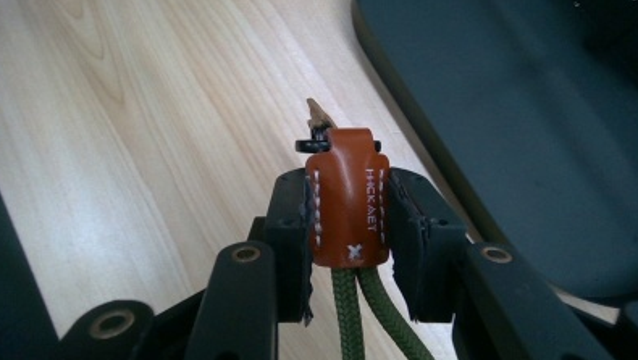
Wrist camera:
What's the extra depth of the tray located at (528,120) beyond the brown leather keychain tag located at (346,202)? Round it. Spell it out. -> Six inches.
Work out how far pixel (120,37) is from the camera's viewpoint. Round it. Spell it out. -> Ten inches.
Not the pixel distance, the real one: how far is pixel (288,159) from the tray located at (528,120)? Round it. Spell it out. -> Six inches.
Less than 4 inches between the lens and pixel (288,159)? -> No.
